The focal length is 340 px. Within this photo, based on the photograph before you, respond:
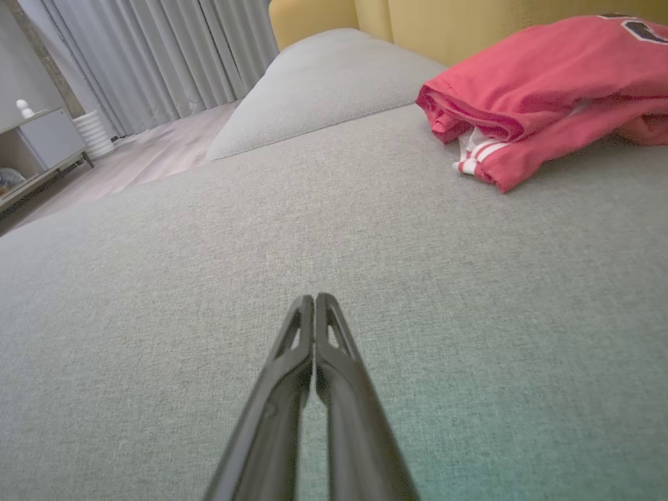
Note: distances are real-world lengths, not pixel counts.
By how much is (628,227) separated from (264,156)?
339 millimetres

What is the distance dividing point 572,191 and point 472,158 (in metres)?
0.065

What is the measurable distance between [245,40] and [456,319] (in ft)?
12.690

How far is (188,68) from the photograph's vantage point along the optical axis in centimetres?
342.8

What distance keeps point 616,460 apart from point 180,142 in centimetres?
295.6

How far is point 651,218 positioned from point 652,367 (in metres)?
0.093

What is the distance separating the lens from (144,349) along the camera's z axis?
0.202m

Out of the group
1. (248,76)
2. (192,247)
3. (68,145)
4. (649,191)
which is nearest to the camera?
(649,191)

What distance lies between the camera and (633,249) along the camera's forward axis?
178 millimetres

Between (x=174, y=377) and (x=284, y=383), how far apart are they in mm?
144

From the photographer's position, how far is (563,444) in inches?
4.92

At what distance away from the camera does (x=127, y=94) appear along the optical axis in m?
3.504

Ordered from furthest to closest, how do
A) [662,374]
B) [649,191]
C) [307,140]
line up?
[307,140] > [649,191] > [662,374]

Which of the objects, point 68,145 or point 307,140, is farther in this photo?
point 68,145

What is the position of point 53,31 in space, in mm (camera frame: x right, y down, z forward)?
(-2610, -2057, 3079)

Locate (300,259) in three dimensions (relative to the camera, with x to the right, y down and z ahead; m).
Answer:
(-0.022, 0.006, 0.227)

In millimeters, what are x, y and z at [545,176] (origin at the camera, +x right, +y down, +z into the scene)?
(138, -48, 237)

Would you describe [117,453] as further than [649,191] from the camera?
No

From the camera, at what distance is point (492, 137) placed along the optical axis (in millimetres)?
248

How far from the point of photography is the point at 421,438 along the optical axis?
0.448 feet

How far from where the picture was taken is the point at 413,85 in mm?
656

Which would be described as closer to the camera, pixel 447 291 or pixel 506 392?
pixel 506 392

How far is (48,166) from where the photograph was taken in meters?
2.325
